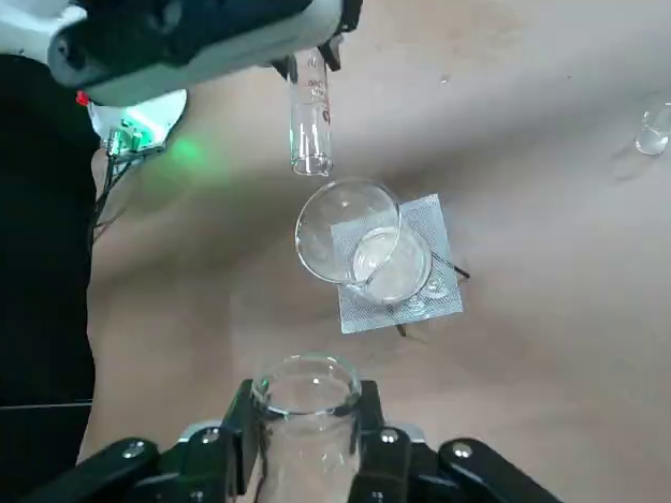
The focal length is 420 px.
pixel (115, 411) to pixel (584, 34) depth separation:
13.8 centimetres
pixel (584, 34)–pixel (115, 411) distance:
92.1 centimetres
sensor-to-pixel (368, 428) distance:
11.3 centimetres
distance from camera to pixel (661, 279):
44.9 centimetres
